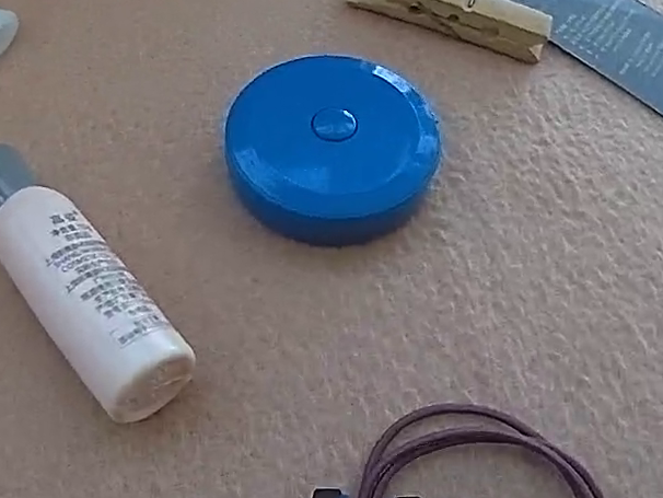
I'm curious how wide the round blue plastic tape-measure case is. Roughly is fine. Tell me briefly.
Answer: The round blue plastic tape-measure case: about 48 mm.
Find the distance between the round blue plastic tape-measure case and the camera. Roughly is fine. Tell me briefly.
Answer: Looks like 145 mm.
